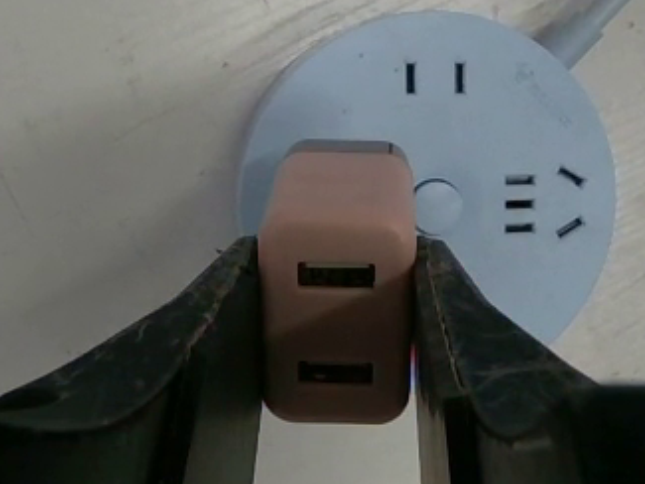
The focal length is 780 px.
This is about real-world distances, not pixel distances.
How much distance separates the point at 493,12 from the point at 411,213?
11.1 centimetres

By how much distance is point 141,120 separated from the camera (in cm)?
21.5

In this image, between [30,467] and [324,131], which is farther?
[324,131]

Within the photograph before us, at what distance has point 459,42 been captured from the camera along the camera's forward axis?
19.1 centimetres

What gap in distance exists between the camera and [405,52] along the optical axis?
7.48 inches

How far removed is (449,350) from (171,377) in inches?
1.24

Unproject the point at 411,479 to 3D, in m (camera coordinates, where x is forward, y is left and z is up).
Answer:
(0.032, -0.004, -0.010)

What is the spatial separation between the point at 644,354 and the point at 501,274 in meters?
0.074

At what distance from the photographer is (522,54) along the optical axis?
0.194 m

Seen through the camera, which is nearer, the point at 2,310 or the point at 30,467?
the point at 30,467

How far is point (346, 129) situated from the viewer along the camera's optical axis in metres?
0.192

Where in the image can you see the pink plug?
[330, 344]

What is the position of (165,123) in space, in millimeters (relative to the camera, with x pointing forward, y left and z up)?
(216, 43, 33)

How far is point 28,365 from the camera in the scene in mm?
225

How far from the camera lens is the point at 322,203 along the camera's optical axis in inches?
5.14

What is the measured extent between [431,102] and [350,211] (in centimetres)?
7.5

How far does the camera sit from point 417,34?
189 millimetres

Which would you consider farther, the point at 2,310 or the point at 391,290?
the point at 2,310
